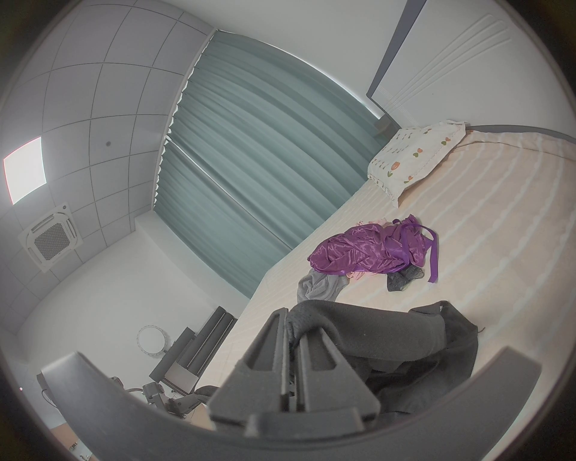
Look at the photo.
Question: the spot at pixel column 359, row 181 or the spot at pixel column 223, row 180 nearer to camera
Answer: spot at pixel column 359, row 181

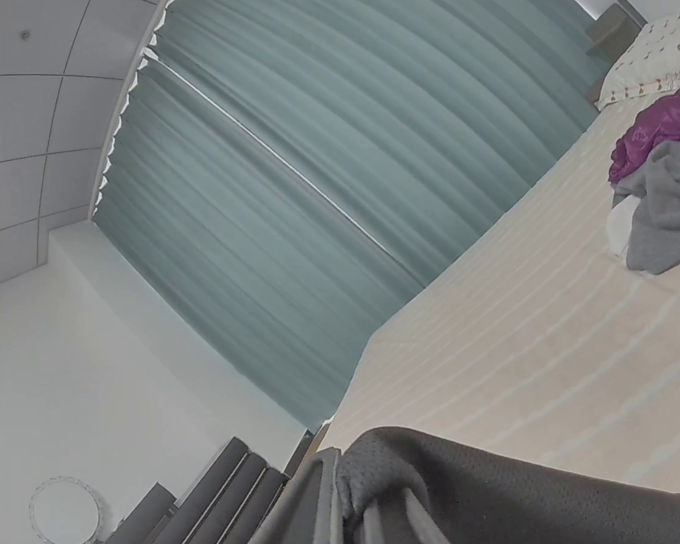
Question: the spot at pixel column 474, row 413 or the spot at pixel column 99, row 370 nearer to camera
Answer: spot at pixel column 474, row 413

